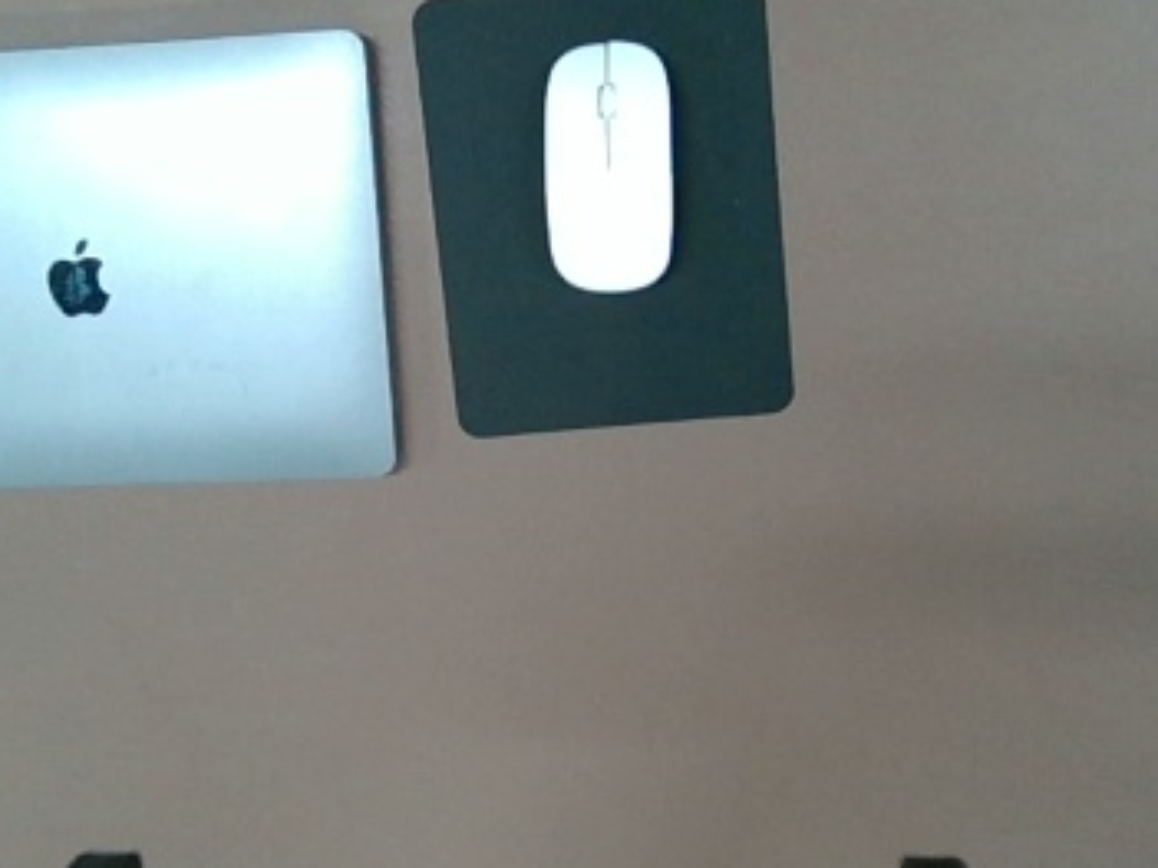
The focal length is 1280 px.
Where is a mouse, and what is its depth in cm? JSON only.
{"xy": [608, 87], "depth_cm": 58.6}
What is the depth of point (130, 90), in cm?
60.6
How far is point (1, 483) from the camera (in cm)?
64.8
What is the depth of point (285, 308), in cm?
62.0
